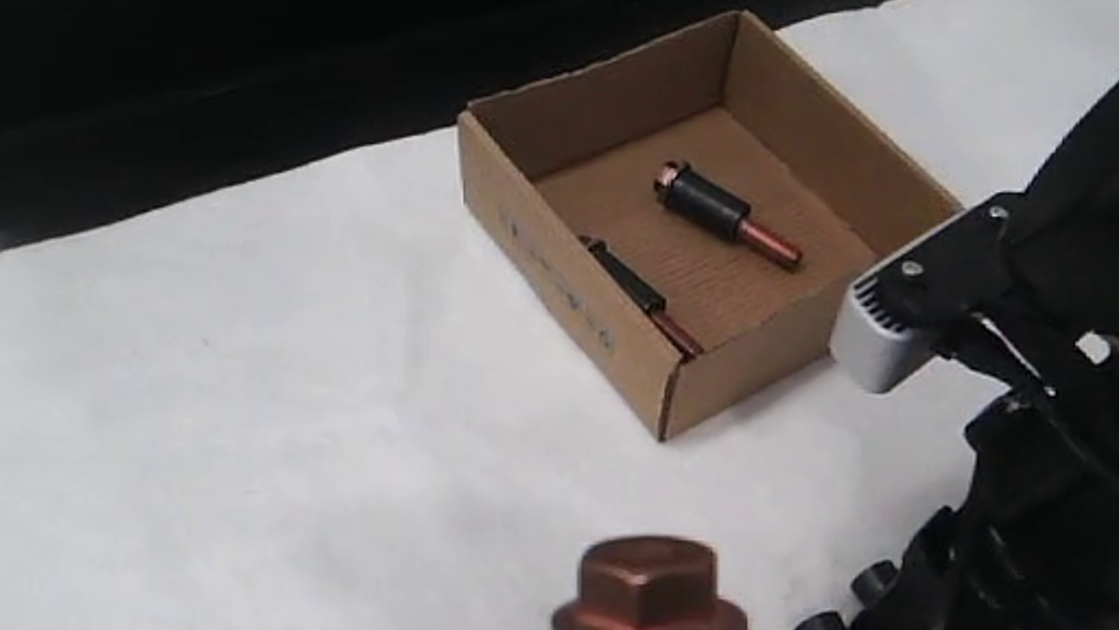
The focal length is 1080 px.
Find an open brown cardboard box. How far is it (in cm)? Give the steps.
Location: (593, 219)
Endpoints: (549, 313), (824, 80)
Size in the image = √((824 - 549)² + (313 - 80)²) = 360 px
Real size ≈ 15.1 cm
Depth = focal length × real size / size in the image = 1080 × 15.1 / 360 = 45.3 cm
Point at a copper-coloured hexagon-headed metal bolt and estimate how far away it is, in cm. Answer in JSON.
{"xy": [648, 602], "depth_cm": 10.3}
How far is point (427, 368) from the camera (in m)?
0.419
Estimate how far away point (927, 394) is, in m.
0.433
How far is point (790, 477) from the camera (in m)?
0.407
